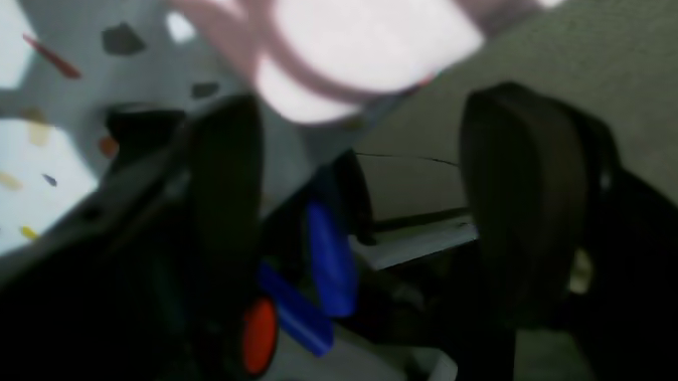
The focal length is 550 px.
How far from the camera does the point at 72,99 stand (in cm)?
14.3

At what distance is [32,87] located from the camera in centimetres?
14.3

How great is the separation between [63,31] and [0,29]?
16mm

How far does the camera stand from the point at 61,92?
14.2 centimetres

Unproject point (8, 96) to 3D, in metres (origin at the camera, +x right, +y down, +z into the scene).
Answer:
(-0.085, -0.025, 0.148)

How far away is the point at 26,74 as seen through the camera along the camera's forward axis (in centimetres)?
14.0

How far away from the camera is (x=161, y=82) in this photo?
13.1 centimetres

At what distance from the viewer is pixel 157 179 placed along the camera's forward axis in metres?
0.08

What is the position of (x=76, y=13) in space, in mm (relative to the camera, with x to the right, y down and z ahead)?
(-55, -38, 120)

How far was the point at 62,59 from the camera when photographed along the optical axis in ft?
0.43

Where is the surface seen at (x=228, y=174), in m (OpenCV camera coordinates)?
(-0.018, -0.003, 0.093)

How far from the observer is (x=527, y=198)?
7.9 centimetres

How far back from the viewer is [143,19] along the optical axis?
0.12m

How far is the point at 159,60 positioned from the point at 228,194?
0.05 meters
